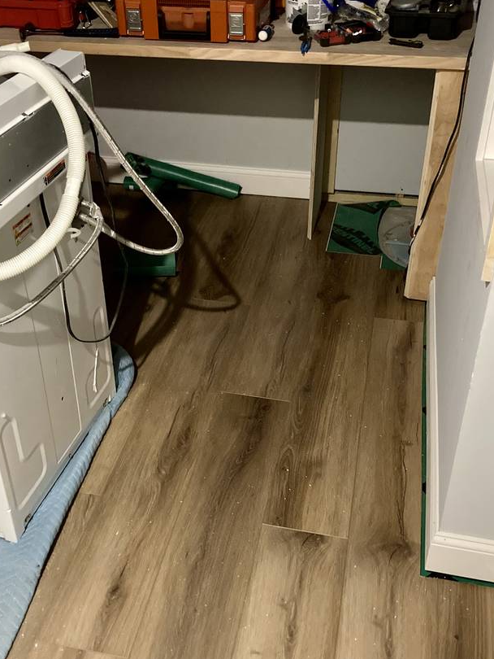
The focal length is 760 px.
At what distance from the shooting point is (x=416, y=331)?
2.24 m

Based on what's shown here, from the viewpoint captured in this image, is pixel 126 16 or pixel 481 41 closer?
pixel 481 41

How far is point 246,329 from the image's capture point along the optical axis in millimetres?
2249

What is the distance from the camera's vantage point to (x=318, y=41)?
207 cm

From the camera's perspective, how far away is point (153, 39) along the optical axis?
2.11 m

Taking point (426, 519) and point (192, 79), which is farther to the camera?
point (192, 79)

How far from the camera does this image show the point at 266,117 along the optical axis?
9.11 feet

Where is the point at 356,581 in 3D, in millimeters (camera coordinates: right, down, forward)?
(222, 511, 1538)

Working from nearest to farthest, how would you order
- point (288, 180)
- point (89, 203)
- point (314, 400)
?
point (89, 203)
point (314, 400)
point (288, 180)

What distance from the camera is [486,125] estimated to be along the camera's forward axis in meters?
1.61

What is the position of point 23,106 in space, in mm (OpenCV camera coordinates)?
(-390, -389, 1329)

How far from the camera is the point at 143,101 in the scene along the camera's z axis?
283 centimetres

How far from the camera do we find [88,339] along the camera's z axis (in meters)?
1.74

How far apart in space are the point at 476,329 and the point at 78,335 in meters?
0.86

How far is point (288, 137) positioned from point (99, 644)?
1.94 m

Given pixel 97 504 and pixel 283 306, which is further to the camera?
pixel 283 306

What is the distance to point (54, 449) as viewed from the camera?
1675 millimetres

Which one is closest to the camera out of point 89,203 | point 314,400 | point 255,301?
point 89,203

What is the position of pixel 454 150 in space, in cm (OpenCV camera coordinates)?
(55, -47, 207)

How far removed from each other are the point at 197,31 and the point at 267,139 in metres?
0.77

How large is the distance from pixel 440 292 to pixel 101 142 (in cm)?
148

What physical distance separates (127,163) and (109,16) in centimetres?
89

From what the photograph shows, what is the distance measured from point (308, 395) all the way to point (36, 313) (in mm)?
801
